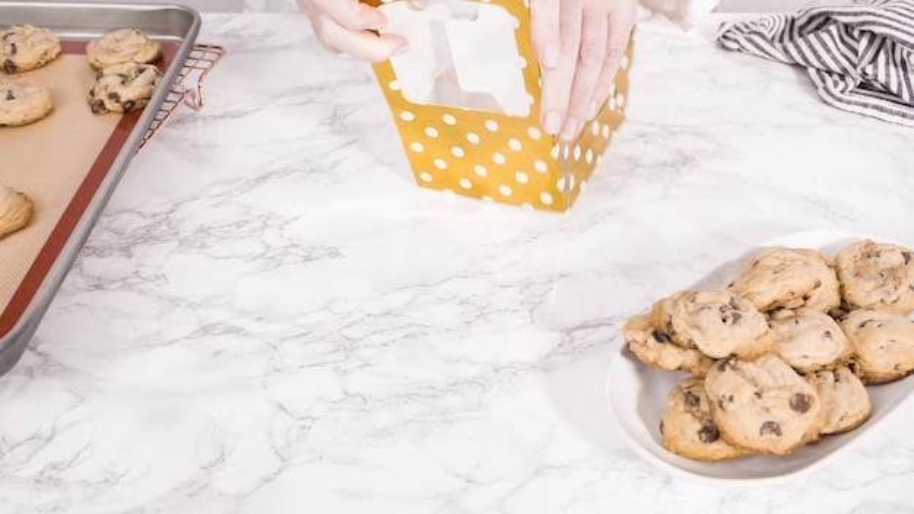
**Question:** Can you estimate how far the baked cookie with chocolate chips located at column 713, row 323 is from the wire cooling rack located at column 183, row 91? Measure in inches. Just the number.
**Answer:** 20.9

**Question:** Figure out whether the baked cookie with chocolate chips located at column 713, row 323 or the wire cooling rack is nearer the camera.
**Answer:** baked cookie with chocolate chips

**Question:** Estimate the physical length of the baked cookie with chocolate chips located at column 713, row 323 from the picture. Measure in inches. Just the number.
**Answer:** 2.7

